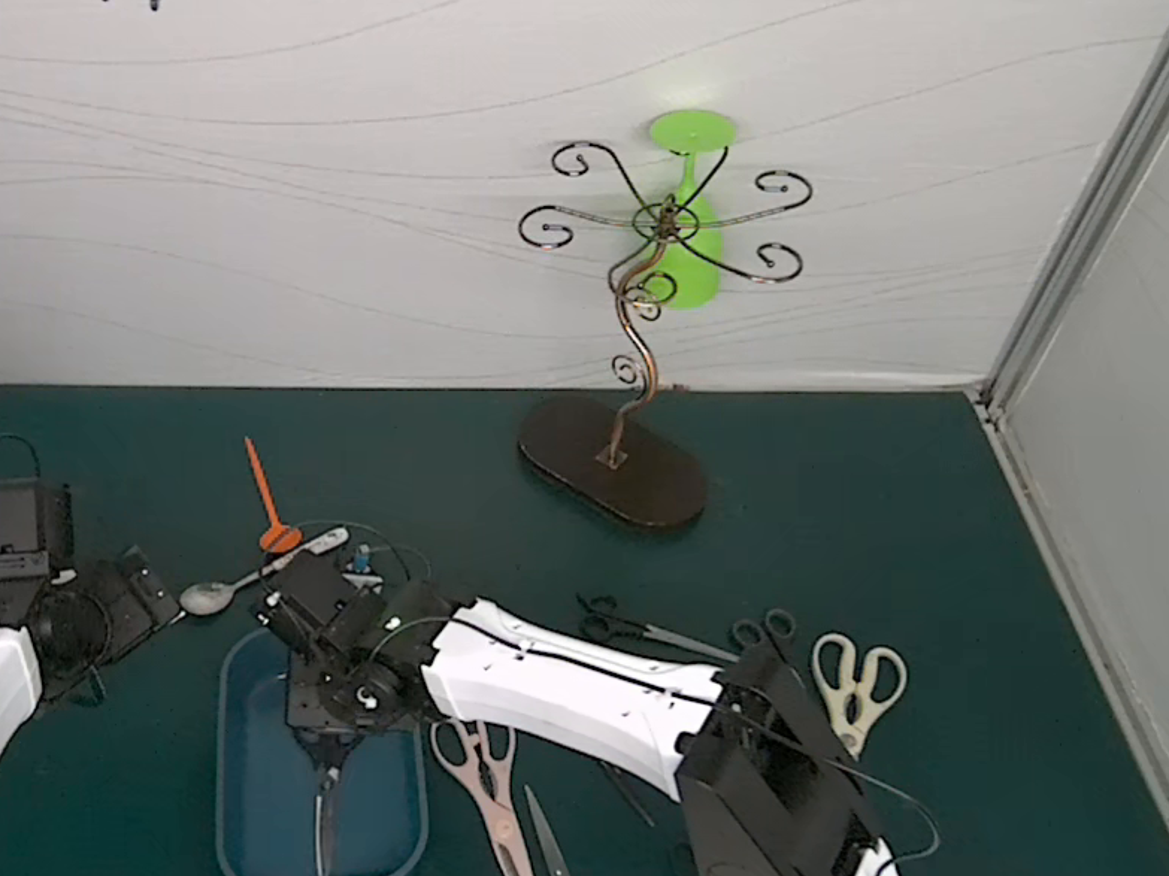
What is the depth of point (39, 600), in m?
0.647
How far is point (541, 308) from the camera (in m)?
1.188
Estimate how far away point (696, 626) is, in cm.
104.1
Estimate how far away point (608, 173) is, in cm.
97.0
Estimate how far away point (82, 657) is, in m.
0.762
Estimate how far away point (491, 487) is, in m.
1.149
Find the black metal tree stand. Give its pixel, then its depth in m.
(630, 466), 1.151 m
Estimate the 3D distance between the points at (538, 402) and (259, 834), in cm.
56.6
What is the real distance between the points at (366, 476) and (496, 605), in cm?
49.3
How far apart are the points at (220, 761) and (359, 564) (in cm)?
19.5
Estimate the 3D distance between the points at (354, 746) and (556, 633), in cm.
36.2
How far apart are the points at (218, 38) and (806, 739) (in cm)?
75.3
